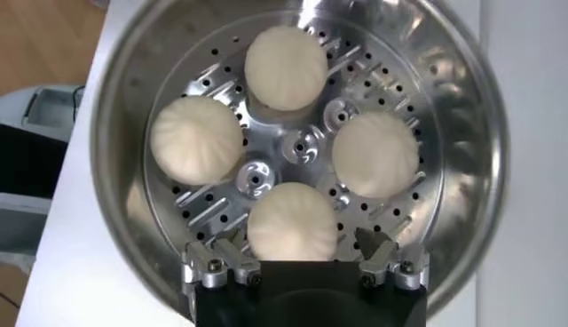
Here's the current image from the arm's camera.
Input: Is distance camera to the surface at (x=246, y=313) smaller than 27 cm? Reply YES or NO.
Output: YES
